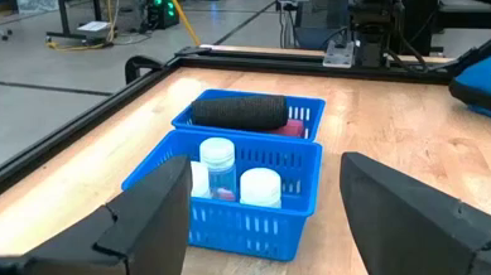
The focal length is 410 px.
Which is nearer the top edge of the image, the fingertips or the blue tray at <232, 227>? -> The fingertips are closer to the top edge than the blue tray at <232, 227>.
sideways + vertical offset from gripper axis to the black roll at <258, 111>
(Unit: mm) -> Move the gripper 20 mm right and 112 mm down.
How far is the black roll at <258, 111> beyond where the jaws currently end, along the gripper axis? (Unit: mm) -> About 313 mm, forward only.
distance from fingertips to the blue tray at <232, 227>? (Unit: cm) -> Close to 22.6 cm.
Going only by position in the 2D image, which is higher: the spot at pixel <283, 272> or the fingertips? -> In the 2D image, the fingertips appear higher than the spot at pixel <283, 272>.
